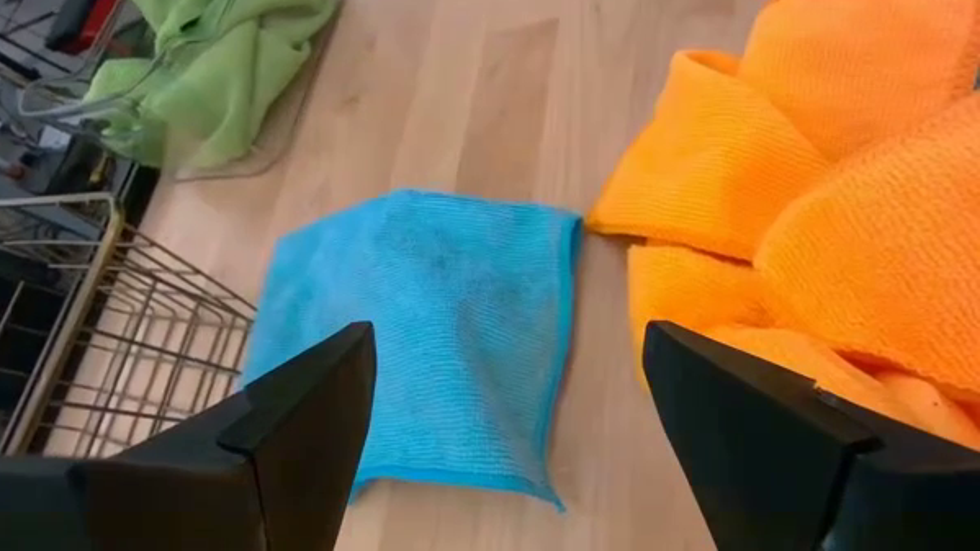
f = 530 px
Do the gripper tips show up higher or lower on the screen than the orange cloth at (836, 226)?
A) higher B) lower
B

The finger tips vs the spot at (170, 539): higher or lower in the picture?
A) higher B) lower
A

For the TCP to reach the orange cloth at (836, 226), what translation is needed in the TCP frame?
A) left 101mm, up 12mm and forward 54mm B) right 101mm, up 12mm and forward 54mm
B

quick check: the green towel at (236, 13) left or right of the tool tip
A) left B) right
A

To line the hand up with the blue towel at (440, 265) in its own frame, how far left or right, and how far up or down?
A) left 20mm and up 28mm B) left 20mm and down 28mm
B

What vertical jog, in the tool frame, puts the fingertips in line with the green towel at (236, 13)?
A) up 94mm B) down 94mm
A

